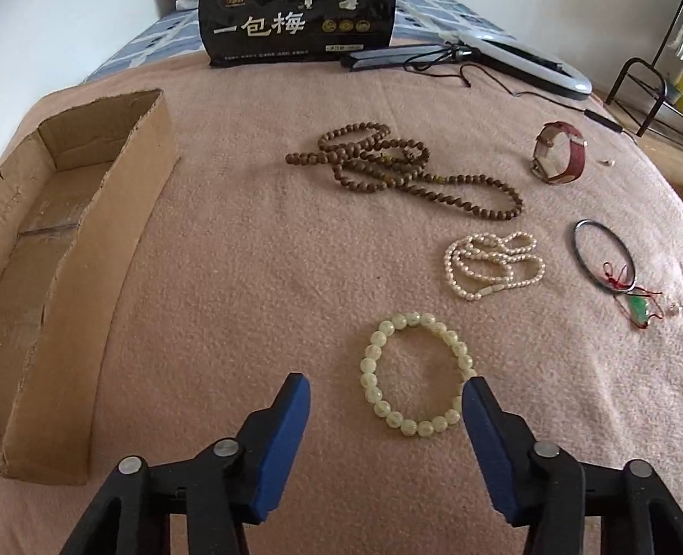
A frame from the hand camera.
Q: What's the distance to the point at (610, 214) from the camera position?
A: Estimated at 9.3 in.
Q: Distance to the point at (456, 42) exceeds distance to the point at (120, 400) by how much?
A: The gap is 14.1 in.
Q: If I'm looking through this camera, how far away is the point at (350, 292)?
A: 7.2 in from the camera.
Q: Say the depth of the point at (316, 279).
A: Close to 7.3 in.
Q: Quick check: how far is the point at (350, 292) from the point at (316, 279)?
A: 0.8 in
Q: How far back from the lens is the point at (550, 470)?
A: Maybe 2.3 in.
Q: camera to the point at (208, 424) distance pls
A: About 5.6 in from the camera.
Q: Find the real distance, not the image one, between the point at (610, 214) and the point at (550, 470).
A: Around 11.3 in, point to point.
